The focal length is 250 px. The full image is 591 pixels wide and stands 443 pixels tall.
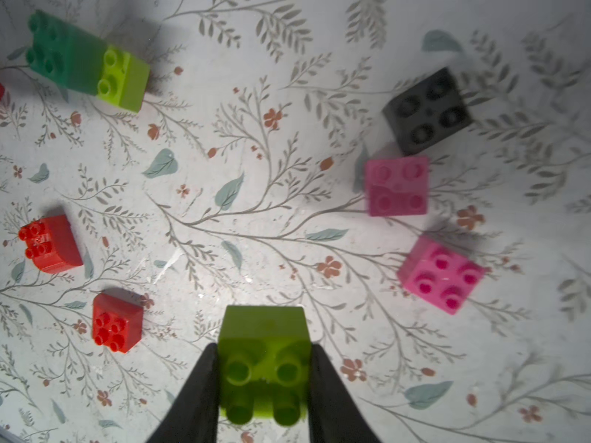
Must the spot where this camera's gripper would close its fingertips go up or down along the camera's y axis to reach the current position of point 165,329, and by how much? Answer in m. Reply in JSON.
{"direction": "down", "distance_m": 0.041}

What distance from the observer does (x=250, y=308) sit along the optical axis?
0.099m

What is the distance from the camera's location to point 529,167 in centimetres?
15.9

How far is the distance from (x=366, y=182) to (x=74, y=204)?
0.250 metres

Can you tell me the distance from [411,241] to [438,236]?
0.63 inches

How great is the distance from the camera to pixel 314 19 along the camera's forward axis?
0.159 meters

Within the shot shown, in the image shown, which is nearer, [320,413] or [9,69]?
[320,413]

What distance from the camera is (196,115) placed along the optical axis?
0.178 metres

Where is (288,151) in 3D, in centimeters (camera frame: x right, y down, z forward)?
(-0.6, -4.6, 17.4)

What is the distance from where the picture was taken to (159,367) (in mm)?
219

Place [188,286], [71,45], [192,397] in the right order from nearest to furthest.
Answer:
[192,397], [71,45], [188,286]

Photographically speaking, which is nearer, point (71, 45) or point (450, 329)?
point (71, 45)

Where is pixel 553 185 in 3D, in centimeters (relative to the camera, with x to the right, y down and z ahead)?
(14.5, -1.9, 15.9)

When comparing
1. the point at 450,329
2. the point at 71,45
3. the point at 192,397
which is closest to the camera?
the point at 192,397

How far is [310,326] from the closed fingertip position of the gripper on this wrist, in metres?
0.103

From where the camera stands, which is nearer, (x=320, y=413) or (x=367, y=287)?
(x=320, y=413)

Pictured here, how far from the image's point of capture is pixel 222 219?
0.189 metres

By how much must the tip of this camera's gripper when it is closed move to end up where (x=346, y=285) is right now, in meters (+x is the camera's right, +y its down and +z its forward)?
(0.046, -0.007, 0.089)

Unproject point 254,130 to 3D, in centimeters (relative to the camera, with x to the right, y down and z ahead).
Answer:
(-3.0, -6.1, 17.5)

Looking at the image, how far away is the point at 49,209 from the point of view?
209 millimetres

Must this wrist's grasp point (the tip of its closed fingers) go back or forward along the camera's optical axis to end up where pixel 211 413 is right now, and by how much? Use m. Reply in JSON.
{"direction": "back", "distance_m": 0.020}

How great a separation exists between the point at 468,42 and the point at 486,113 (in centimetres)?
3.8

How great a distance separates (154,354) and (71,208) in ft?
0.485

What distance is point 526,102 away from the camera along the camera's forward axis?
0.154 m

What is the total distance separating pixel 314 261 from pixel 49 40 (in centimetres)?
20.3

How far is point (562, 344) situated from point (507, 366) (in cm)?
3.1

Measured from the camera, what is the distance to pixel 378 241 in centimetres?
17.6
